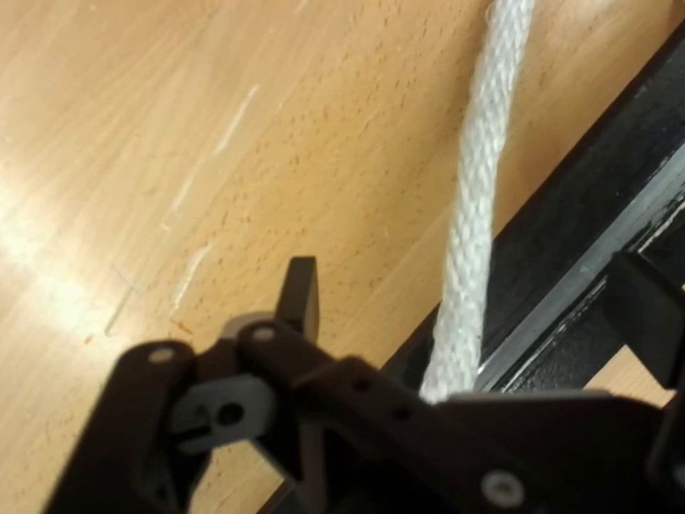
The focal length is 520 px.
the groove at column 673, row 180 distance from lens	0.179 meters
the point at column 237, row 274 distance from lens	0.252 meters
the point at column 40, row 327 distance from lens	0.261 meters
